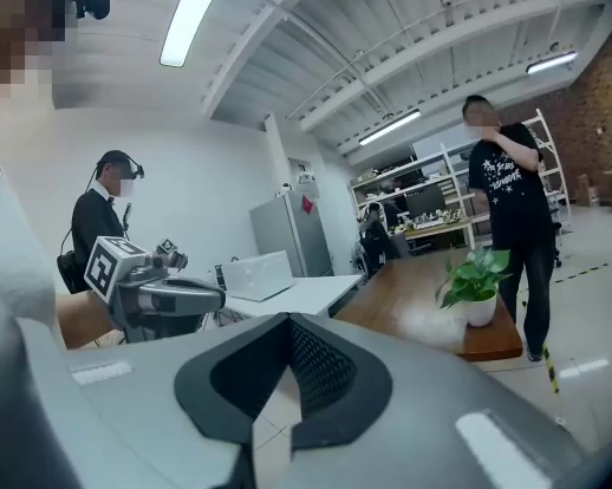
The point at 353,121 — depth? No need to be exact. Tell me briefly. The camera is separated from the point at 353,121 by 119 inches.
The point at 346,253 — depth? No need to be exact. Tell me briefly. The camera is separated from the point at 346,253 by 123 inches.
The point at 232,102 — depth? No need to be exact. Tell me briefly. The camera is separated from the point at 232,102 by 71 inches.
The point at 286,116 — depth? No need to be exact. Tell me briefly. The camera is separated from the point at 286,116 by 96 inches.
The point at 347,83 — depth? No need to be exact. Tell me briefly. The camera is separated from the point at 347,83 by 77 inches.
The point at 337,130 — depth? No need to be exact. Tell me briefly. The camera is separated from the point at 337,130 by 129 inches.
